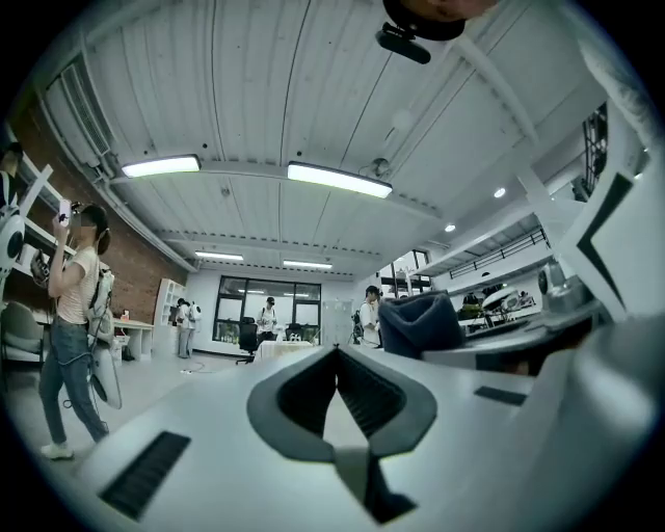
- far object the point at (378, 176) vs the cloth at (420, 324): The point at (378, 176).
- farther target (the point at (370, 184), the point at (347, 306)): The point at (347, 306).
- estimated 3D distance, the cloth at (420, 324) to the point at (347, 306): 5.09 m.
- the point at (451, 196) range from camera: 2.08 m.
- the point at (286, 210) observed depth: 2.52 m.
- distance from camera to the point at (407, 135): 1.31 m.
